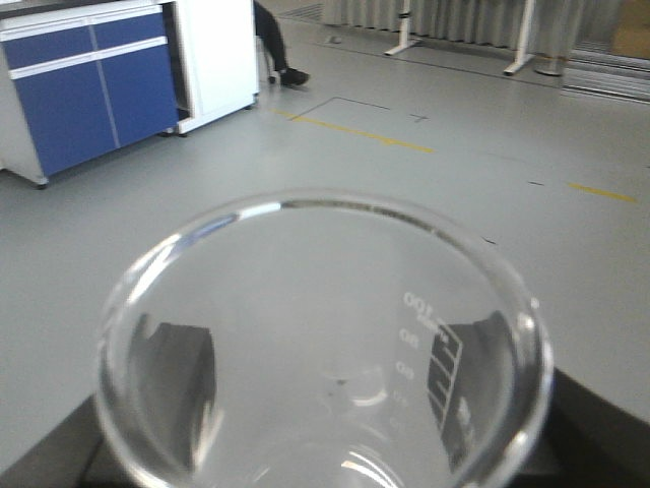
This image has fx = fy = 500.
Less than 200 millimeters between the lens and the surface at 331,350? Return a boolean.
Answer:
true
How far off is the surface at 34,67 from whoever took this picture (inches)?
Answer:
79.7 inches
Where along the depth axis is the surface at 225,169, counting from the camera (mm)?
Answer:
2488 millimeters
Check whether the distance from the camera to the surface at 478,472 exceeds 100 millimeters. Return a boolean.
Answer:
false
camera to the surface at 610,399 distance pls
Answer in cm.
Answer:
136.7 centimeters
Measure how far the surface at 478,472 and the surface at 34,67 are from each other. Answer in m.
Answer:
2.377 meters
